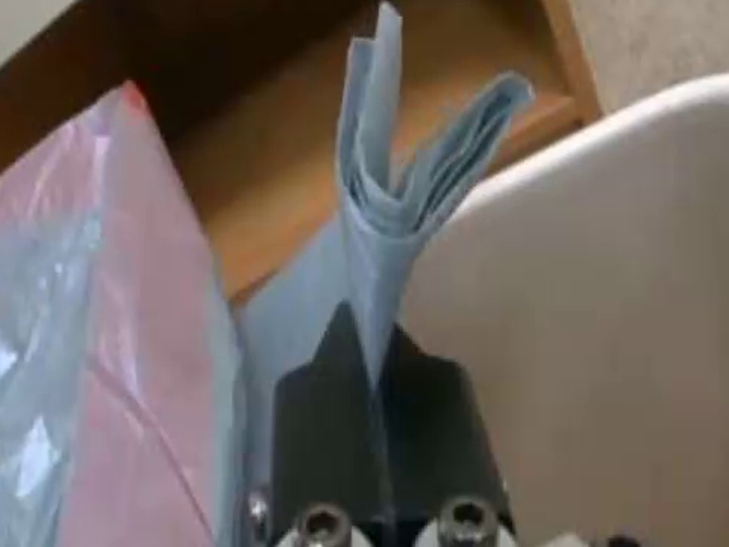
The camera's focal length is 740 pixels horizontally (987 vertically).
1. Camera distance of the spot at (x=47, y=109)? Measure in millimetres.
Looks like 592 mm.
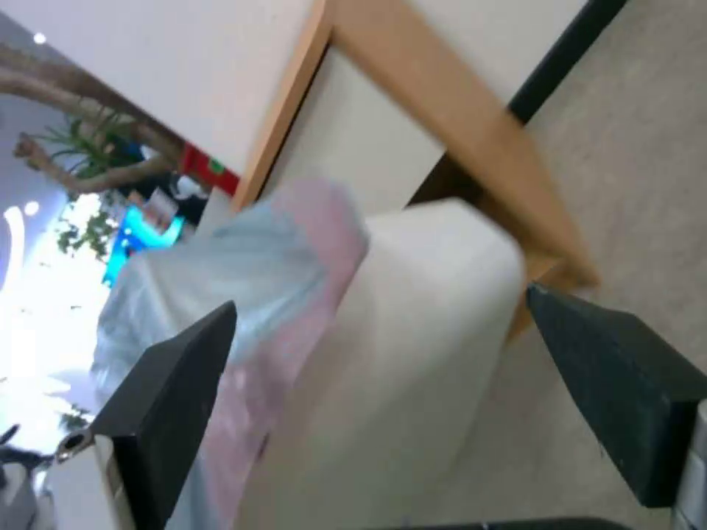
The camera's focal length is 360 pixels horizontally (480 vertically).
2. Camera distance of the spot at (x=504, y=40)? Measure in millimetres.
Looks like 677 mm.
